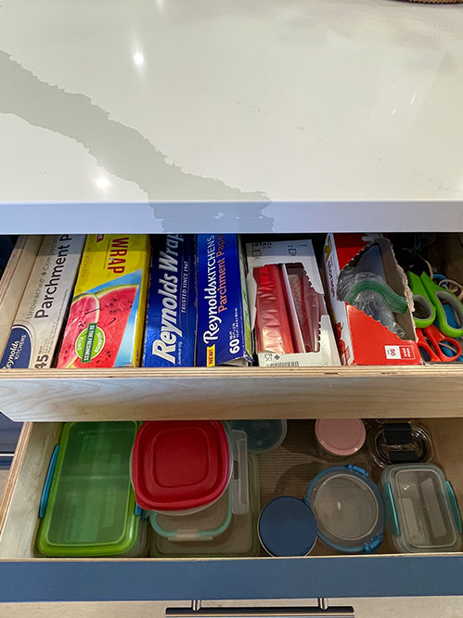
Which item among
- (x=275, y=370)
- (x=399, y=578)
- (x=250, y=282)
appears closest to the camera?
(x=399, y=578)

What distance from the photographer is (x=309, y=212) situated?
1.66 feet

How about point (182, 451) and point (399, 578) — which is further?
point (182, 451)

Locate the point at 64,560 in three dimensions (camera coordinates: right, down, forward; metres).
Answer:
(-0.15, 0.23, 0.46)

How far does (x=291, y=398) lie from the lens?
596mm

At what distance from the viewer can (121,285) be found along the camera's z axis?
2.17 feet

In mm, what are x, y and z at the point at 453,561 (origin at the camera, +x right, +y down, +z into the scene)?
(200, 228, 459)

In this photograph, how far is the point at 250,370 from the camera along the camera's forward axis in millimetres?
548

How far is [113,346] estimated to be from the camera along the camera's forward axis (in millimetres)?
600

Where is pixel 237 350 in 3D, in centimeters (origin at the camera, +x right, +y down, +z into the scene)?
(1, 5, 60)

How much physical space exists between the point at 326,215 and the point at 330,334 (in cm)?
17

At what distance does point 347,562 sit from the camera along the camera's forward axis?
0.47 metres

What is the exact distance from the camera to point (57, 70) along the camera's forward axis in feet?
2.07

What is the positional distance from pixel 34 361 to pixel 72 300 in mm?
95

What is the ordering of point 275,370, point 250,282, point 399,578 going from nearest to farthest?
point 399,578, point 275,370, point 250,282

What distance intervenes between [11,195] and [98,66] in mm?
226

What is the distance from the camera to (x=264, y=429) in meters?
0.85

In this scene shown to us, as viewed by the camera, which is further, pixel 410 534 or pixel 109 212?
pixel 410 534

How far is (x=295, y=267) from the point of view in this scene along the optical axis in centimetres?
69

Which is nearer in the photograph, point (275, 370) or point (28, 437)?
point (275, 370)

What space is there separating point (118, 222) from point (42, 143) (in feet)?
0.39

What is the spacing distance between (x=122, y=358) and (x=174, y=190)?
7.8 inches

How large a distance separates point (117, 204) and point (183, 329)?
7.2 inches
